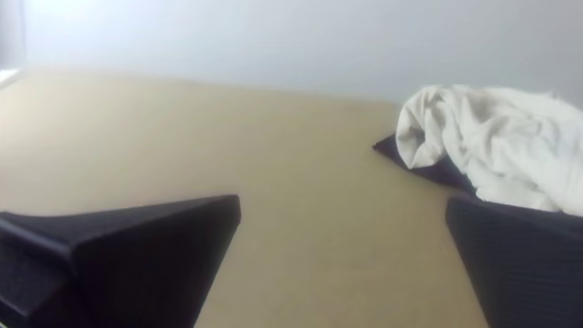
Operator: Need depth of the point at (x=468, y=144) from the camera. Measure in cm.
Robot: 30.0 centimetres
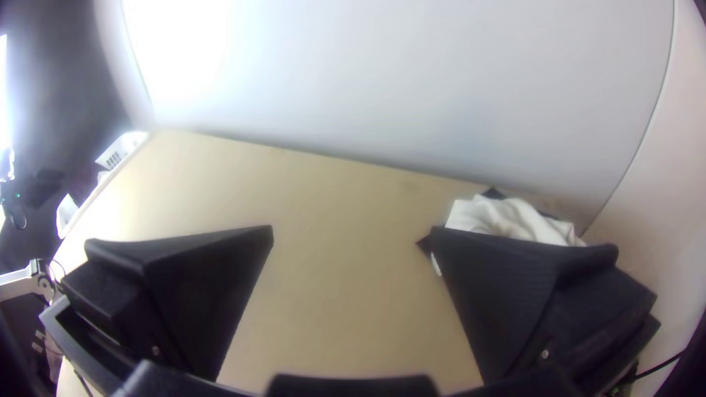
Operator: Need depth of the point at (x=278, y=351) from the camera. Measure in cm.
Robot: 25.8 centimetres
